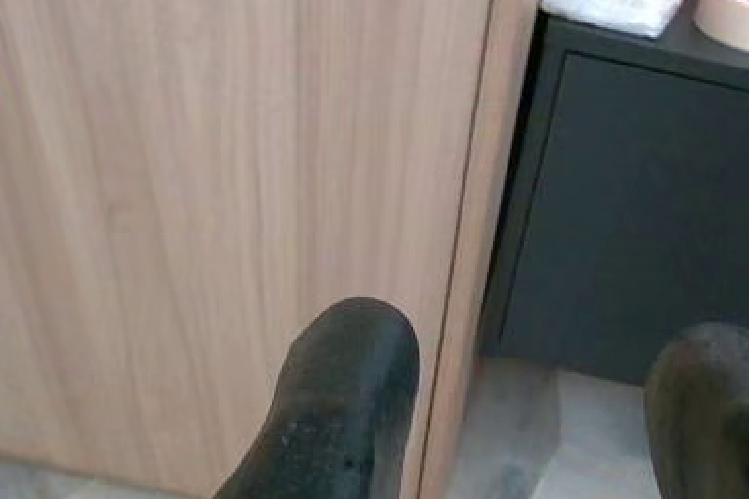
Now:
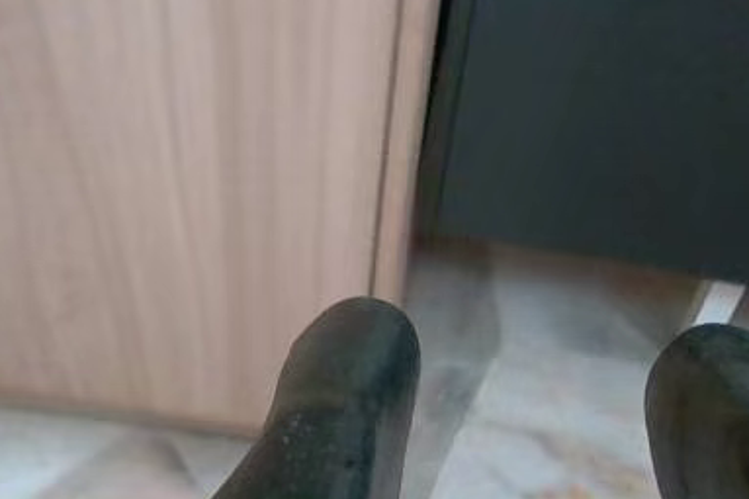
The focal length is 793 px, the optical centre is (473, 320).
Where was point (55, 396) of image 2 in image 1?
[149, 485]
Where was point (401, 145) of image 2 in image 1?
[457, 319]
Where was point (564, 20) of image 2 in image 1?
[621, 186]
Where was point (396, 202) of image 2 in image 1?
[451, 362]
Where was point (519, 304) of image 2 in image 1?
[580, 402]
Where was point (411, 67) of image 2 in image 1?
[467, 260]
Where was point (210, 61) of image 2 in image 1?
[293, 245]
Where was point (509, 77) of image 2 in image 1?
[569, 230]
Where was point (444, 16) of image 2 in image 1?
[511, 177]
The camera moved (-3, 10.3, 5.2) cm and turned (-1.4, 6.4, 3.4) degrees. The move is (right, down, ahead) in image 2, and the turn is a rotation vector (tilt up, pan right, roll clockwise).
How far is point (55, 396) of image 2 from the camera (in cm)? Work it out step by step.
In image 1: (149, 485)
Lens distortion: small
With the camera's turn undone = (149, 485) rotated by (1.4, -6.4, -3.4) degrees = (53, 496)
Parallax in y = 496 - 396 = 100 px
Pixels from centre = 496 - 320 = 176 px
Depth = (focal length * move down - pixels from centre * move ahead) / parallax = (793 * 10.3 - 176 * 5.2) / 100 = (8167.9 - 915.2) / 100 = 7252.7 / 100 = 72.5 cm
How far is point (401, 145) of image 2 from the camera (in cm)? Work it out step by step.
In image 1: (457, 319)
Lens distortion: small
With the camera's turn undone = (457, 319) rotated by (1.4, -6.4, -3.4) degrees = (367, 303)
Parallax in y = 303 - 145 = 158 px
Pixels from centre = 303 - 320 = -17 px
Depth = (focal length * move down - pixels from centre * move ahead) / parallax = (793 * 10.3 - (-17) * 5.2) / 158 = (8167.9 - (-88.4)) / 158 = 8256.3 / 158 = 52.3 cm
